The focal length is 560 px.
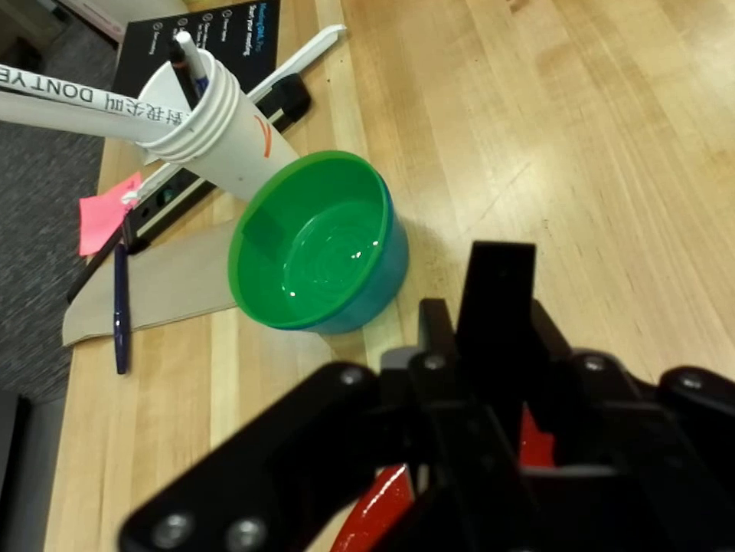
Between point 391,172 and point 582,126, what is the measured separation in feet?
0.437

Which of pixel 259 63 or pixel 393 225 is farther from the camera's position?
pixel 259 63

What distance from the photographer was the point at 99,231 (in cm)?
57.1

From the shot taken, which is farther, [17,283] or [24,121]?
[17,283]

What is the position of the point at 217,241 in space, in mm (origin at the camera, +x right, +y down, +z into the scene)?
(-126, -29, 475)

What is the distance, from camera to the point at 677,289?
0.275 meters

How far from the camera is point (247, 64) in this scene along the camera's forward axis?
1.757ft

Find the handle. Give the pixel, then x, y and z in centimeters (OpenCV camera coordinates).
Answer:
(501, 284), at (3.5, 0.2, 14.8)

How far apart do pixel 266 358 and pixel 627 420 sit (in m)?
0.330

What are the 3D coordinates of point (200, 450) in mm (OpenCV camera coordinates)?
(-118, 124, 404)

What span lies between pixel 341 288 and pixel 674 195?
0.667ft

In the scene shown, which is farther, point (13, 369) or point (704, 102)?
point (13, 369)

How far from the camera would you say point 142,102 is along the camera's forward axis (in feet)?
1.266

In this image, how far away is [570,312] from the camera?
30.0 centimetres

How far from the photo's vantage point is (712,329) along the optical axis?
0.260m

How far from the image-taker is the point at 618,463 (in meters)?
0.091

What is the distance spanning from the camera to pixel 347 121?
452 mm

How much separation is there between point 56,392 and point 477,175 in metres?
2.127
